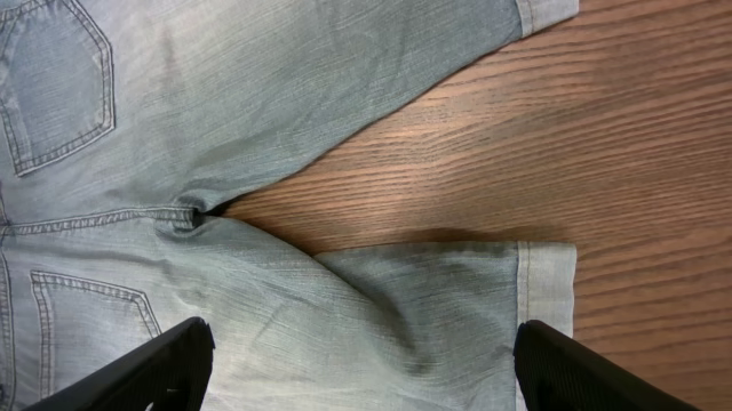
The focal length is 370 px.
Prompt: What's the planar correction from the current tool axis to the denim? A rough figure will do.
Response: left by 0.15 m and up by 0.03 m

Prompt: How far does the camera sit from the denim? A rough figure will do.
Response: roughly 0.29 m

